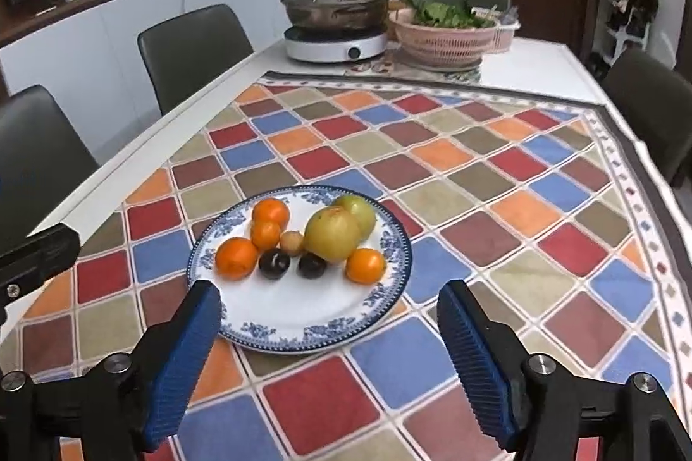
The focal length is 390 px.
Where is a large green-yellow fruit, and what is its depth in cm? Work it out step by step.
Position in the image: (331, 236)
Edge pixels: (308, 221), (357, 245)
Size in pixels = √((357 - 308)² + (245 - 221)²) = 55 px
True size ≈ 4.7 cm
Depth = focal length × true size / size in pixels = 390 × 4.7 / 55 = 33.3 cm
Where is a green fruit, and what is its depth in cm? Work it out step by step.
Position in the image: (356, 205)
Edge pixels: (346, 195), (371, 232)
Size in pixels = √((371 - 346)² + (232 - 195)²) = 45 px
True size ≈ 4.4 cm
Depth = focal length × true size / size in pixels = 390 × 4.4 / 45 = 38.1 cm
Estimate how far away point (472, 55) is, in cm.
74.5
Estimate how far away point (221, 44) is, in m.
1.04
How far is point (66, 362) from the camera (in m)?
0.28
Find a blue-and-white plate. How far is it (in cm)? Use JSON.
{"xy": [293, 313], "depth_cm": 32.5}
